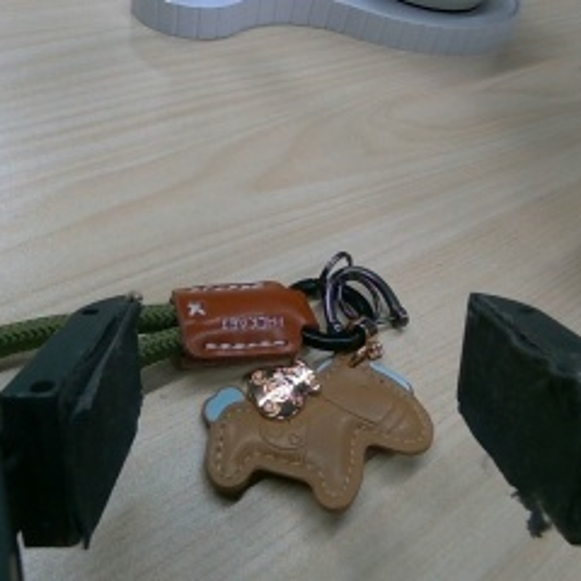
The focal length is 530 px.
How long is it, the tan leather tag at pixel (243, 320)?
0.04 meters.
